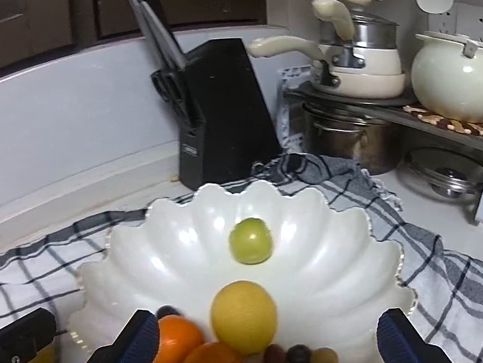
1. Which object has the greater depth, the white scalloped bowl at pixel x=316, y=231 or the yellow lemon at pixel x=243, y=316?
The white scalloped bowl.
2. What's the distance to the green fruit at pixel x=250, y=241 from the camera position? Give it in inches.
Approximately 13.1 in.
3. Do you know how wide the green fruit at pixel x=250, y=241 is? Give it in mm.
Approximately 46 mm.
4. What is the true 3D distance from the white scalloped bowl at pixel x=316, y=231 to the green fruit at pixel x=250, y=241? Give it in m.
Approximately 0.073 m.
